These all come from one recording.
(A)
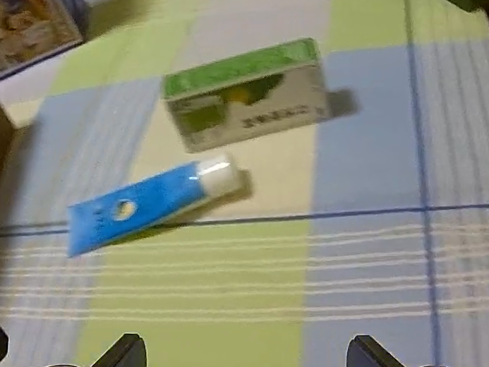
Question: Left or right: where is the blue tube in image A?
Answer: left

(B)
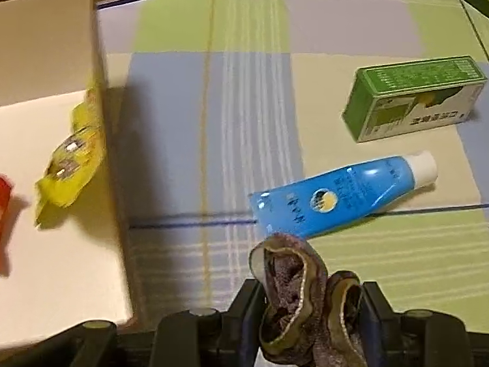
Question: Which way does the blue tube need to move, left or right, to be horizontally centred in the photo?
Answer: left

